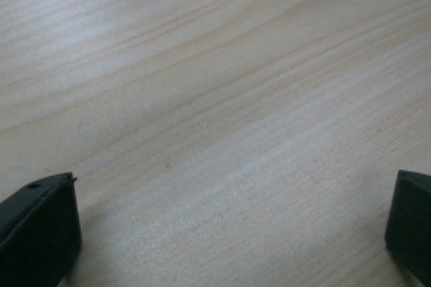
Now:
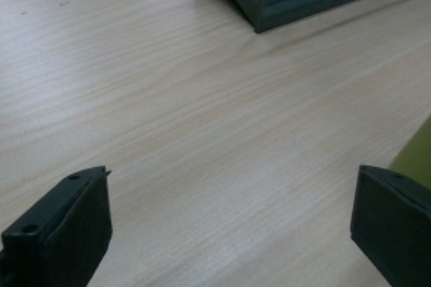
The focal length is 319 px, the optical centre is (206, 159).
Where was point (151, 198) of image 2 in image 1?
[237, 211]
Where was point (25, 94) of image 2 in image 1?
[46, 35]
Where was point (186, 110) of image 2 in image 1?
[279, 67]
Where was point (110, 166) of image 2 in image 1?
[173, 154]
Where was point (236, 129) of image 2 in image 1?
[357, 101]
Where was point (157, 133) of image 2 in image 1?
[239, 104]
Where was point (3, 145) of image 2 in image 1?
[19, 115]
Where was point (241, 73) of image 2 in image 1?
[354, 11]
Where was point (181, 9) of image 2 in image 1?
out of view
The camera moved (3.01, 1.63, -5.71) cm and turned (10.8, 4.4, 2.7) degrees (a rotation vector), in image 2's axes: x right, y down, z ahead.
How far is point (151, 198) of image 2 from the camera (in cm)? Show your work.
Same point in image 1: (237, 211)
Lens distortion: small
With the camera's turn undone = (237, 211) rotated by (-10.8, -4.4, -2.7) degrees = (217, 274)
Shift in y = 274 - 198 = 76 px
Pixels from centre = 274 - 159 = 115 px
Depth = (focal length * move down - pixels from centre * move ahead) / shift = (319 * 1.63 - 115 * (-5.71)) / 76 = (519.97 - (-656.65)) / 76 = 1176.62 / 76 = 15.5 cm
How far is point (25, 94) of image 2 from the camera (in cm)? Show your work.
Same point in image 1: (46, 35)
Lens distortion: small
With the camera's turn undone = (46, 35) rotated by (-10.8, -4.4, -2.7) degrees = (19, 105)
Shift in y = 105 - 94 = 11 px
Pixels from centre = 105 - 159 = -54 px
Depth = (focal length * move down - pixels from centre * move ahead) / shift = (319 * 1.63 - (-54) * (-5.71)) / 11 = (519.97 - 308.34) / 11 = 211.63 / 11 = 19.2 cm
